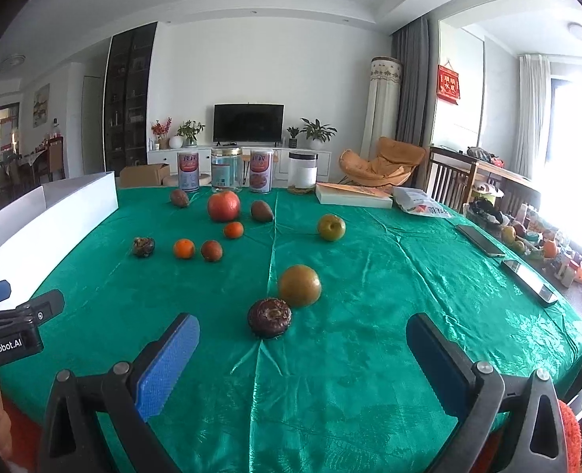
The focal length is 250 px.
For the bag at (419, 205) and the dark wrinkled fruit at (269, 317), whose distance to the camera is larger? -> The bag
Need depth of the point at (390, 445) from the camera. (in cm) -> 12.4 cm
What's the distance from my viewpoint to the white book at (354, 197), in cm? -> 62.7 cm
How long would a straight line from the white book at (354, 197) to the dark wrinkled fruit at (269, 317) be, in cm? -> 47.5 cm
